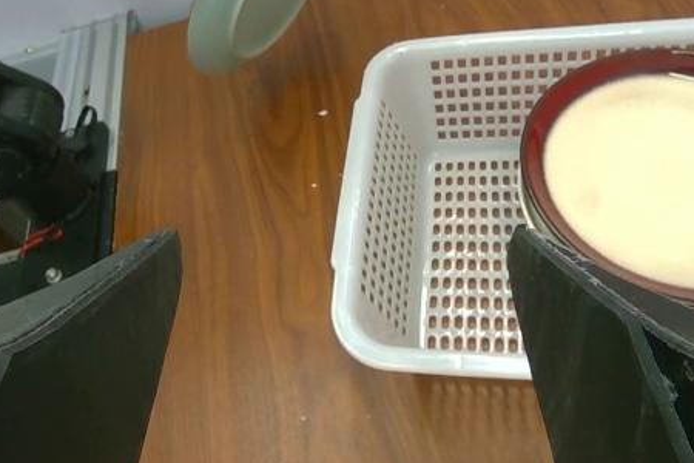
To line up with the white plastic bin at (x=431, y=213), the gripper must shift right.
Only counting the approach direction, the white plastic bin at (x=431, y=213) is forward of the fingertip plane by 210 millimeters.
